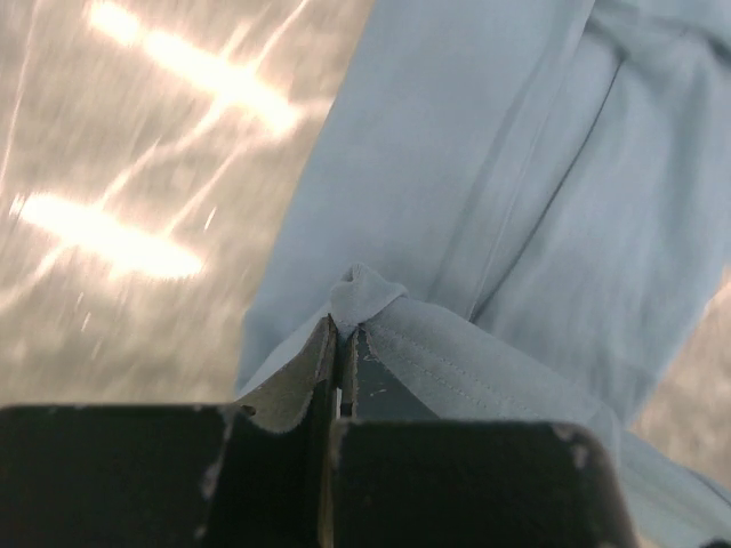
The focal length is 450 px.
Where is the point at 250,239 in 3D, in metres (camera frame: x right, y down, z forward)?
(-0.057, -0.019, 0.226)

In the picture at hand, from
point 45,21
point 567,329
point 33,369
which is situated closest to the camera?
point 45,21

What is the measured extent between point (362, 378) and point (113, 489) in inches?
2.62

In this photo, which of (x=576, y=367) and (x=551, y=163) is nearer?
(x=551, y=163)

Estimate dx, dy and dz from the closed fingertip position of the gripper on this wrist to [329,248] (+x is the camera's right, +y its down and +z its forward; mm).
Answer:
(-12, -32, 83)

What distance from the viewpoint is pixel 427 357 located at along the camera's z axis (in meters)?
0.155

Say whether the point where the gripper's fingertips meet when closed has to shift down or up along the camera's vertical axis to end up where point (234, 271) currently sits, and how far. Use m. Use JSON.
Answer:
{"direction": "up", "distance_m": 0.021}

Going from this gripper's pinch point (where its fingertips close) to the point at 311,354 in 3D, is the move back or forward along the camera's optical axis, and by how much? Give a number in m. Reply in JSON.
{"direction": "back", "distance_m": 0.039}

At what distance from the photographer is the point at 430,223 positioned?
0.237 metres

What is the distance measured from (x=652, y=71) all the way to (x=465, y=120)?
0.366ft

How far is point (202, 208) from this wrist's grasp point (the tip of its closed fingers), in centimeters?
11.3

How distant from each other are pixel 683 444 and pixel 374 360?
1.029 feet

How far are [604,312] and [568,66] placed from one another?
0.470ft

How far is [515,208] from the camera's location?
0.245 metres

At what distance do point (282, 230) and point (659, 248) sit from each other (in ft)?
0.738

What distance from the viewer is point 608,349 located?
277 mm

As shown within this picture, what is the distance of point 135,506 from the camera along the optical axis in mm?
30

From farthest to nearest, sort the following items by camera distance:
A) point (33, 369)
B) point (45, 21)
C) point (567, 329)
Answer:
point (567, 329) → point (33, 369) → point (45, 21)

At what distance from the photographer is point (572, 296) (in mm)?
265

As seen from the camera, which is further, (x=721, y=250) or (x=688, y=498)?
(x=721, y=250)

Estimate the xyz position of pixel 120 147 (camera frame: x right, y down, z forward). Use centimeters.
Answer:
(-11.3, -6.0, 20.7)

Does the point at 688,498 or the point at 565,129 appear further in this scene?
the point at 565,129

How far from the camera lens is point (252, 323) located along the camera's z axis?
234 mm

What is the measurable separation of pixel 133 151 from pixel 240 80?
2.38 inches

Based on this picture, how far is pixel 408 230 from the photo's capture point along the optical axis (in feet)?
0.773

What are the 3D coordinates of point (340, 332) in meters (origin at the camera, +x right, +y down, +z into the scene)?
(-0.007, 0.016, 0.131)

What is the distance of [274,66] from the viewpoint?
0.691 feet
